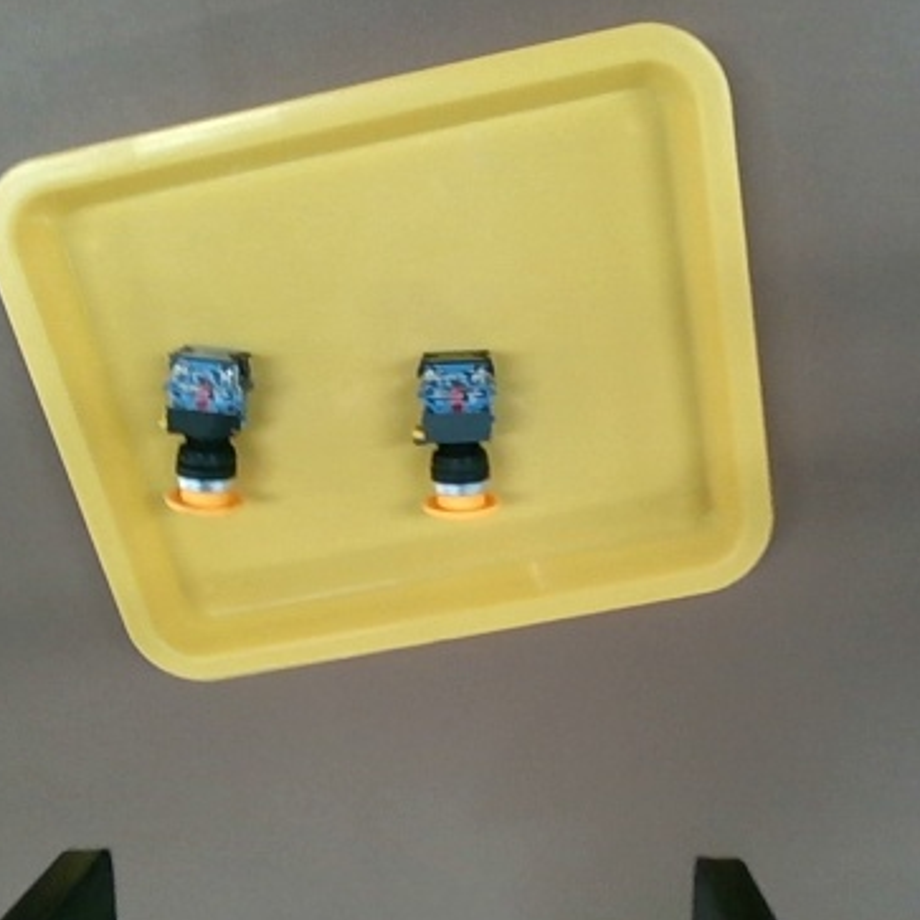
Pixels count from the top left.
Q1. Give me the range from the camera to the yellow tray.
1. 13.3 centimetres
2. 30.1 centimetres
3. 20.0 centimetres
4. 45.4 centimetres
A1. 4

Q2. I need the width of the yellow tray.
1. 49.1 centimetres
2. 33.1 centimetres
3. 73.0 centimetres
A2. 2

